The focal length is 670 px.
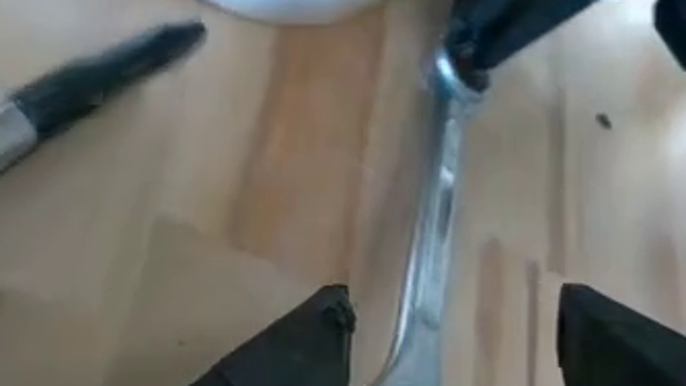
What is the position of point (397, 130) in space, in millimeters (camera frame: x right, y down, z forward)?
(13, -14, 152)

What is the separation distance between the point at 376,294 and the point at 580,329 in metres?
0.05

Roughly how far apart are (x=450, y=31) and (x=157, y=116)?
90 millimetres

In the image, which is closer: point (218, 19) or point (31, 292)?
point (31, 292)

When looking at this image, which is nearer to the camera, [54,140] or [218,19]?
[54,140]

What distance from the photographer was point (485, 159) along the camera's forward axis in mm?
176

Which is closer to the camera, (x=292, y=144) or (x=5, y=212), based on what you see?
(x=5, y=212)

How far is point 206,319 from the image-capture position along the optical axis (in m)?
0.11

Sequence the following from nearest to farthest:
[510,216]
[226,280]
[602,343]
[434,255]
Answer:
[602,343], [226,280], [434,255], [510,216]

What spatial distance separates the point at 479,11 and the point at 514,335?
0.08 m

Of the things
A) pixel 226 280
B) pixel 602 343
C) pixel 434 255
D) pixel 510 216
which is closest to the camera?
pixel 602 343

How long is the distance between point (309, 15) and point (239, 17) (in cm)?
1.5

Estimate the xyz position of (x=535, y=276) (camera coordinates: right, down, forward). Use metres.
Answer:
(0.052, 0.023, 0.177)

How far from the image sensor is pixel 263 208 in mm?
121

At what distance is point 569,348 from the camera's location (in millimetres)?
97

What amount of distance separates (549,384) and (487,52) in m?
0.09

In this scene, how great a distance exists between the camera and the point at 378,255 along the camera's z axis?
13.7 centimetres

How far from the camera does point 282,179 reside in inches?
4.95

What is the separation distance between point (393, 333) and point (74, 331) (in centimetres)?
6.2

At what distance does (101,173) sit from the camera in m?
0.10

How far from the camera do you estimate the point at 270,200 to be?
4.83 inches

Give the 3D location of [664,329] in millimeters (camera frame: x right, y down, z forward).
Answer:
(42, 18, 83)

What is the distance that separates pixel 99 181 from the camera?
10.3 centimetres
